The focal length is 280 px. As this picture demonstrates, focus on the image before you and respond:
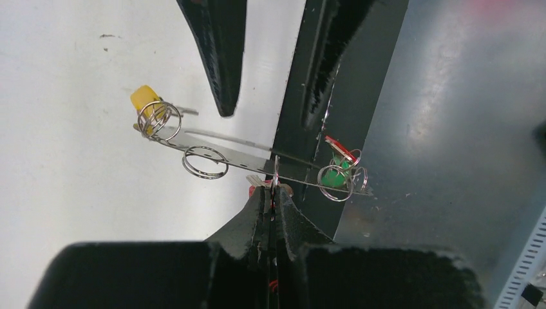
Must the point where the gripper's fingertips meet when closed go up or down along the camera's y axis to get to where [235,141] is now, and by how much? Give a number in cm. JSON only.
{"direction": "up", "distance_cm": 3.9}

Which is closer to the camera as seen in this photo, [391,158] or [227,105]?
[227,105]

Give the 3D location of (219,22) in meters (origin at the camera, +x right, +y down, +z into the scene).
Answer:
(-0.018, -0.043, 0.090)

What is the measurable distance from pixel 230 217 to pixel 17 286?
351 mm

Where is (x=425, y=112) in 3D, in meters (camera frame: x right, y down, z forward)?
(0.212, -0.064, 0.395)

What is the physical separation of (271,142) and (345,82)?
0.129 m

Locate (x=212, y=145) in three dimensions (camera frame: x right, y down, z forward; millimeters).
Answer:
(-87, -16, 382)

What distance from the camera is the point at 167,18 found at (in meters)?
0.341

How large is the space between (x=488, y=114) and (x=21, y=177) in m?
0.669

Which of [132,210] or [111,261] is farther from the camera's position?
[132,210]

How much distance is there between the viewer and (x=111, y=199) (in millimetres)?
399

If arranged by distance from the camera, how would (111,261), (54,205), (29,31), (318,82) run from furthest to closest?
(54,205), (29,31), (318,82), (111,261)

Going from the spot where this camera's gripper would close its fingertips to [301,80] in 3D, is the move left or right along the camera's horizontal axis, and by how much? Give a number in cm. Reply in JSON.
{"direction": "right", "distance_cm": 3.4}

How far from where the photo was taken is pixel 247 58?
0.359 m

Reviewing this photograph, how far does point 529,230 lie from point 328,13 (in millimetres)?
584

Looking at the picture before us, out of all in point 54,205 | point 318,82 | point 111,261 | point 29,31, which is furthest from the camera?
point 54,205

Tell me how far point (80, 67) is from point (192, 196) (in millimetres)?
220

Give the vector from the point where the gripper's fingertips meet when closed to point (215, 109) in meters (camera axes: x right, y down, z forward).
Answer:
(-0.080, -0.082, 0.225)

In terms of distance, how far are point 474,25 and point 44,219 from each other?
26.03 inches

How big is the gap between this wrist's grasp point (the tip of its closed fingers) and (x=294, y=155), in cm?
25.1

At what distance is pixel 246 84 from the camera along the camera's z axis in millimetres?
368

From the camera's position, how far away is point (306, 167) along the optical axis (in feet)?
1.322

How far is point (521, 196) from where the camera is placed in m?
0.442

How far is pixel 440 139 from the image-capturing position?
1.336 feet

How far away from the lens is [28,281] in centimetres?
42.7

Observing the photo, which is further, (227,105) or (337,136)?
(337,136)

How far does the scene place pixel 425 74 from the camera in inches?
15.02
